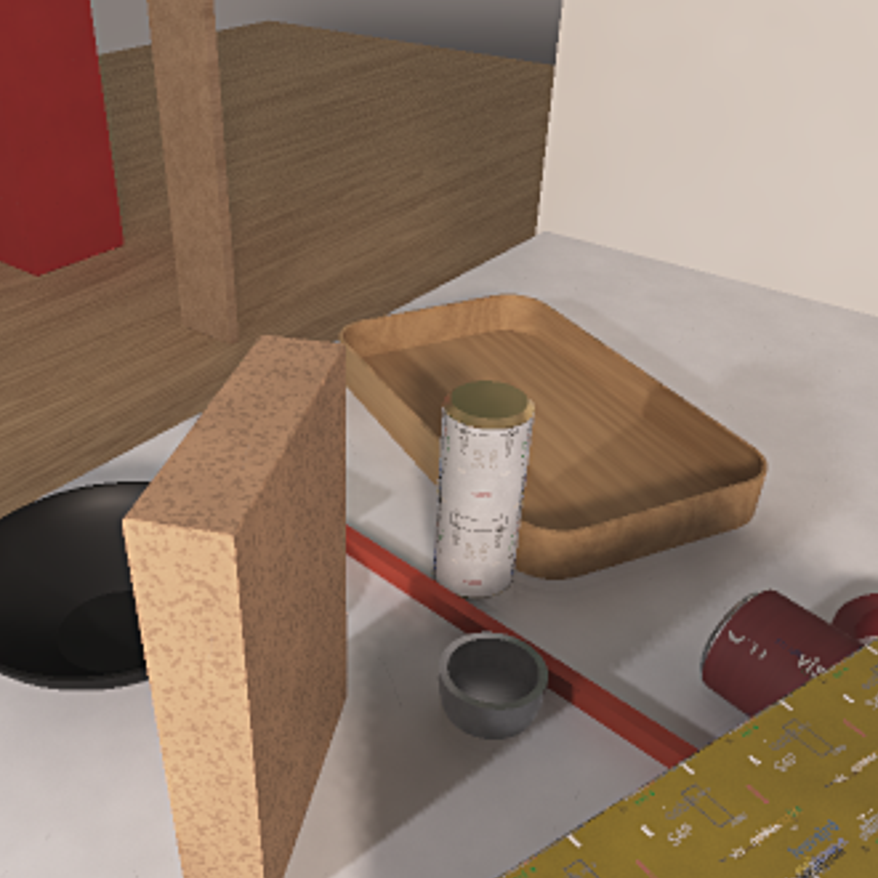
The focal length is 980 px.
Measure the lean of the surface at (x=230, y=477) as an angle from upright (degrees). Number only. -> 90
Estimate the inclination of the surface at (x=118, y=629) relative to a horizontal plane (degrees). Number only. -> 0
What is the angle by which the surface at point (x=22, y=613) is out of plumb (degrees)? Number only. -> 55
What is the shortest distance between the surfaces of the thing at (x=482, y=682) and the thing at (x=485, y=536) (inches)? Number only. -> 2
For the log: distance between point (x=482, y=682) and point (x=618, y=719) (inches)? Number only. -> 3
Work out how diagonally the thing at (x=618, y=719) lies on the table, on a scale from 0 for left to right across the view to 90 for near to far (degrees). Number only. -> 43
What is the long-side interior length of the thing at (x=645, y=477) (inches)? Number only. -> 13
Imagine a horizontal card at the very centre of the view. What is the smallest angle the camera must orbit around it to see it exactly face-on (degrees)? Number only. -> 59
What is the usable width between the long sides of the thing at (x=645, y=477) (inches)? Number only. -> 8
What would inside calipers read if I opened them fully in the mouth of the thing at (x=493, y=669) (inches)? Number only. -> 2
